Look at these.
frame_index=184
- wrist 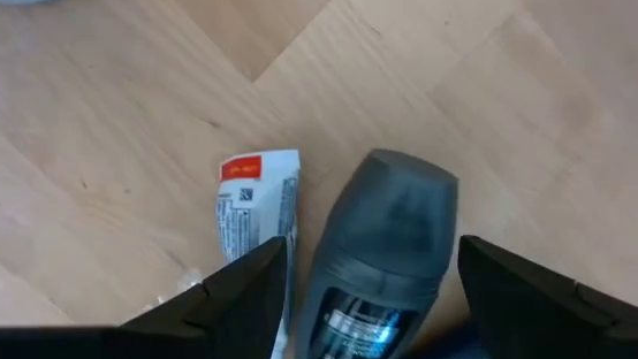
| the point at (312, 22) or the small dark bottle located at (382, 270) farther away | point at (312, 22) |
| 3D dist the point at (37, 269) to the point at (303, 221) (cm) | 12.3 |
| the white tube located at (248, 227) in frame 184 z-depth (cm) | 13.8 |
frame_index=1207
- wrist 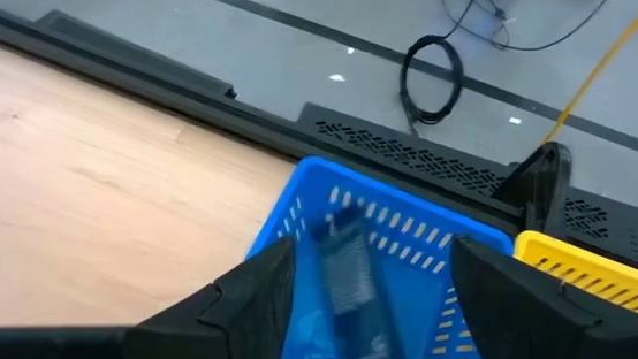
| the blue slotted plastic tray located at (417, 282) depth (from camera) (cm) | 20.6 |
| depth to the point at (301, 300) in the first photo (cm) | 15.7 |
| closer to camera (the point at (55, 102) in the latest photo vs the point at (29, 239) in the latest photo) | point at (29, 239) in the latest photo |
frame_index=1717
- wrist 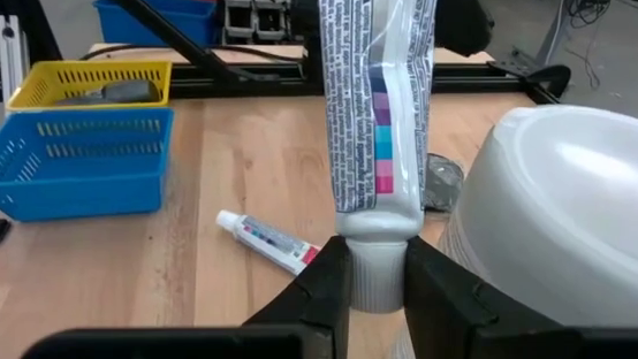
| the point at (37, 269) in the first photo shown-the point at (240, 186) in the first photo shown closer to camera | point at (240, 186) in the first photo shown |
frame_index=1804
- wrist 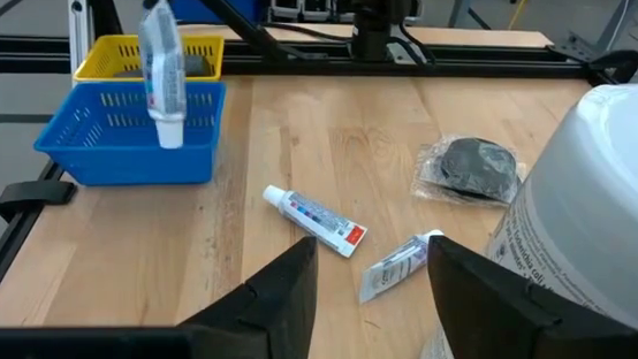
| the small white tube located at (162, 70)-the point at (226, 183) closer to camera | small white tube located at (162, 70) |
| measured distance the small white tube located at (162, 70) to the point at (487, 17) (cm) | 346.5 |
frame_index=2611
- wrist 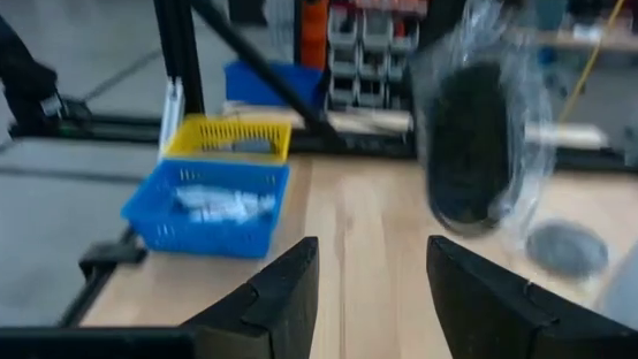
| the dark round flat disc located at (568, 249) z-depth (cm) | 42.5 |
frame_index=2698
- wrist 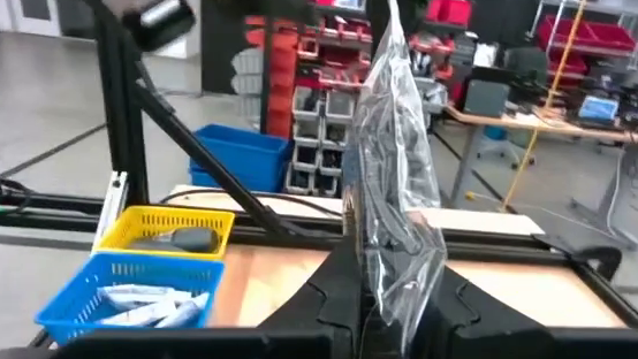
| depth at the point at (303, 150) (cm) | 239.6 |
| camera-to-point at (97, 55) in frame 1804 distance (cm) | 44.8 |
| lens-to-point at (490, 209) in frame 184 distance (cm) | 14.4 |
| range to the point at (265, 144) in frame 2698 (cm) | 251.4 |
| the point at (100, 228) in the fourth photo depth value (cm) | 33.7 |
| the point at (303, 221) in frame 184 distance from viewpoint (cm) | 15.3 |
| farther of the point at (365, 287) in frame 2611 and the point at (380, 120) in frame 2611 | point at (380, 120) in frame 2611 |
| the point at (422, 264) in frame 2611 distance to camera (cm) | 40.1 |
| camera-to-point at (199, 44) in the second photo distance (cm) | 146.8 |
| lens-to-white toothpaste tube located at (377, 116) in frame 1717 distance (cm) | 8.7 |
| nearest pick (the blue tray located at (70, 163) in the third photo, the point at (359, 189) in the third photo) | point at (359, 189) in the third photo |
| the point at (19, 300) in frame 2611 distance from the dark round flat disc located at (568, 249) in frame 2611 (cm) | 169.2 |
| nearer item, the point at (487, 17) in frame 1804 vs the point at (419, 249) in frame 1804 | point at (419, 249) in frame 1804 |
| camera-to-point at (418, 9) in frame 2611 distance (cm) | 197.4 |
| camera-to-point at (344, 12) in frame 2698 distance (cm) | 211.7 |
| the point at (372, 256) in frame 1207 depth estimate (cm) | 19.7 |
